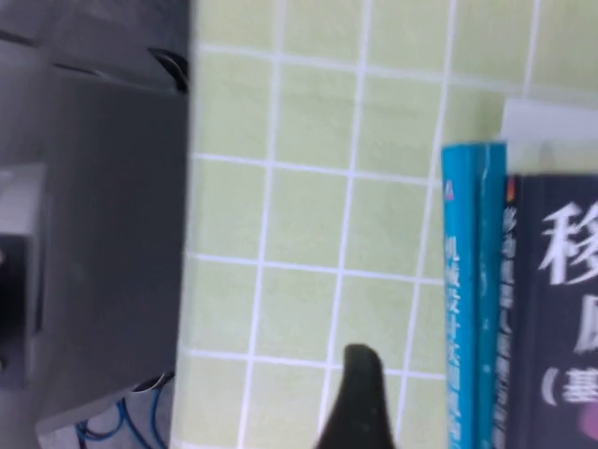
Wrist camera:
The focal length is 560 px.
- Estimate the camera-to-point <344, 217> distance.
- 27.9 centimetres
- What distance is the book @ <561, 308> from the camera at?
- 22.5 centimetres
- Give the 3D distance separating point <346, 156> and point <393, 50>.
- 5.5 centimetres
